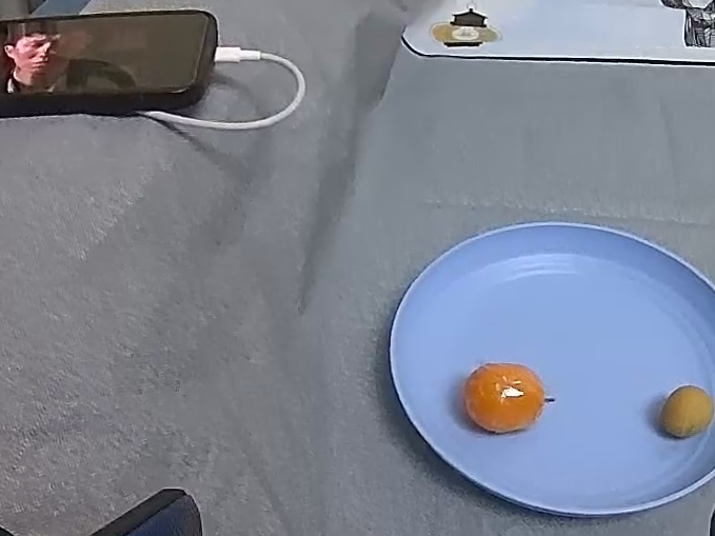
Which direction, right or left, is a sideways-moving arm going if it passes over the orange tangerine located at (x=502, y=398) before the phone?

Left.

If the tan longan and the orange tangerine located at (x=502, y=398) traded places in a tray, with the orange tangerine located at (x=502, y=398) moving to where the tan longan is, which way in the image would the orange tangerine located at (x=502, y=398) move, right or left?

Right.

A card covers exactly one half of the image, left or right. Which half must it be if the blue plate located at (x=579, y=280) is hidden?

Right.

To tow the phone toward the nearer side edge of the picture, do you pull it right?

No.

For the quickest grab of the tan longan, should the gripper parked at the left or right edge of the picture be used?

Right.

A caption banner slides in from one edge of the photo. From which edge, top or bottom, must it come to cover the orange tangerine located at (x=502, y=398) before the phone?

Bottom.

